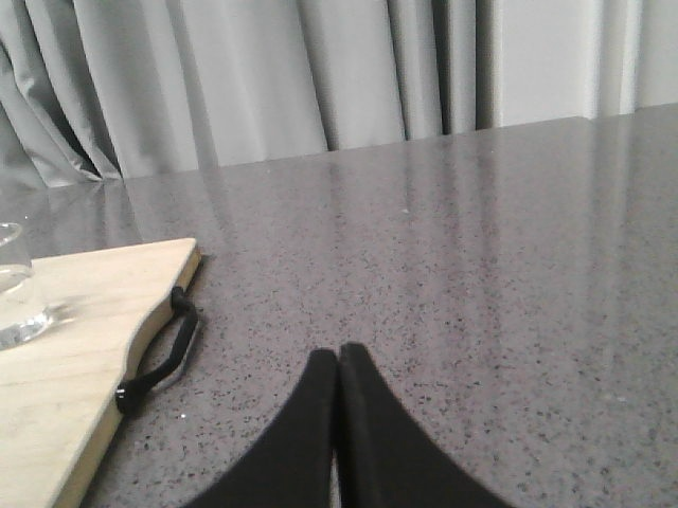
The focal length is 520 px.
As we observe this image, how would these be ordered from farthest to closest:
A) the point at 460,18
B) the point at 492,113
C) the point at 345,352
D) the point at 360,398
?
1. the point at 492,113
2. the point at 460,18
3. the point at 345,352
4. the point at 360,398

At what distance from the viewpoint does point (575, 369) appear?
0.248m

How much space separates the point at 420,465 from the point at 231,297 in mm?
303

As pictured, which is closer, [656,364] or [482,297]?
[656,364]

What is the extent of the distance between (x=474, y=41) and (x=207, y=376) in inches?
23.04

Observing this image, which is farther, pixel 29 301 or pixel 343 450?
pixel 29 301

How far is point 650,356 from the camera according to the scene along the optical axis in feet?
0.820

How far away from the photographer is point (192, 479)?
217 mm

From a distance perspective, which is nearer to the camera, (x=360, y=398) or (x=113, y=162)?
(x=360, y=398)

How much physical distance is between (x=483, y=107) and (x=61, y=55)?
0.557 meters

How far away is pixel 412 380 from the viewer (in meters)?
0.256

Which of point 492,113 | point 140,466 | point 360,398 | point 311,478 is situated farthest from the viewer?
point 492,113

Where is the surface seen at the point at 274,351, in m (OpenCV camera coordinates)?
(-0.038, 0.062, 0.294)

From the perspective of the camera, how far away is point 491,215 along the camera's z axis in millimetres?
438

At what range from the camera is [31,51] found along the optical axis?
65.3 cm

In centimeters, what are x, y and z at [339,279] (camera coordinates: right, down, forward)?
(-0.2, 2.6, 36.5)

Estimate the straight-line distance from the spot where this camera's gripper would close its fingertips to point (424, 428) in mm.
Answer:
125

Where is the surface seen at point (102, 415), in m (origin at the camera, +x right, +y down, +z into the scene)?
(-0.108, 0.078, 0.236)

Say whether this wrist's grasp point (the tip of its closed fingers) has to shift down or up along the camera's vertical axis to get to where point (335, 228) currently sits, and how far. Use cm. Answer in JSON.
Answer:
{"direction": "up", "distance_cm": 4.5}

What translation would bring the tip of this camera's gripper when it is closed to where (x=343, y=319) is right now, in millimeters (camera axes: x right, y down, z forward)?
(0, 15, 200)

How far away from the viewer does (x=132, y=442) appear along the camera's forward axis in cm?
24.1

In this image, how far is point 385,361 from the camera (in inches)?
10.74

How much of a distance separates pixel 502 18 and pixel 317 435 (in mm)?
701

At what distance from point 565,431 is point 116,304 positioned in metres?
0.267

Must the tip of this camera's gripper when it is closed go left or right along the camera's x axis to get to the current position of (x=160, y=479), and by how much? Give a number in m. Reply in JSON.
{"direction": "left", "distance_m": 0.077}

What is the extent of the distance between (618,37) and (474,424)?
0.632m

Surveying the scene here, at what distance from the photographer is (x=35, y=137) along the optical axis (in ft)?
2.322
